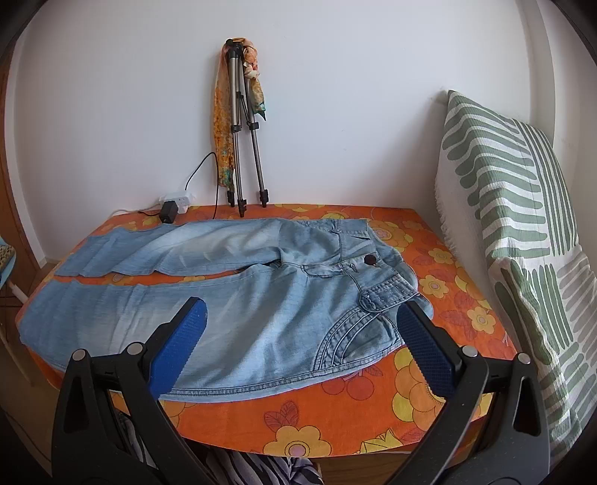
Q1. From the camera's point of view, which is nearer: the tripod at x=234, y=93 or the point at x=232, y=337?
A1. point at x=232, y=337

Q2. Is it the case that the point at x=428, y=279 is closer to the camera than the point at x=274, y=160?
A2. yes

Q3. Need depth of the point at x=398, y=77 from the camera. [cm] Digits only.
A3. 51

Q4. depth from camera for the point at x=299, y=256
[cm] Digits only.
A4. 44

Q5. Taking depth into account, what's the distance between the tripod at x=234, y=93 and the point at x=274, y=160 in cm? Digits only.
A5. 23

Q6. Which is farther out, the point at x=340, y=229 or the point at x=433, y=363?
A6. point at x=340, y=229

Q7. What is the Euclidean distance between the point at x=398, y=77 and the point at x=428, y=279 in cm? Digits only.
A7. 55

